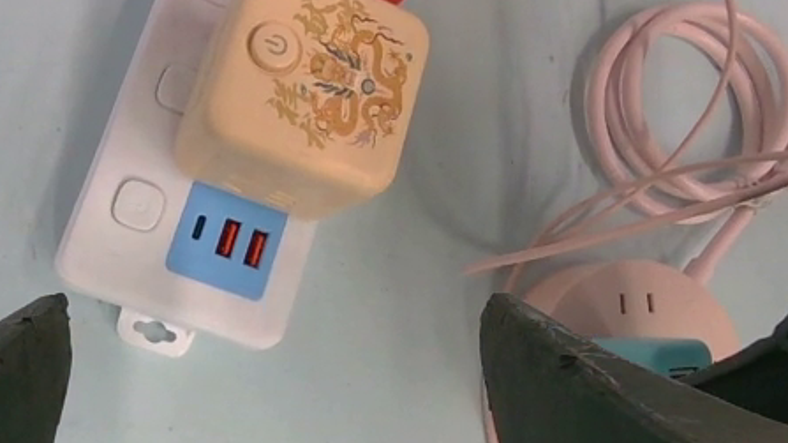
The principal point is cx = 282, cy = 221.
In mm, how far is the white power strip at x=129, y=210 from the fingertips along x, y and z, given camera axes x right, y up, z backward? Positive values mean it lies in that axis's positive direction from the fingertips.
(-47, 22, -94)
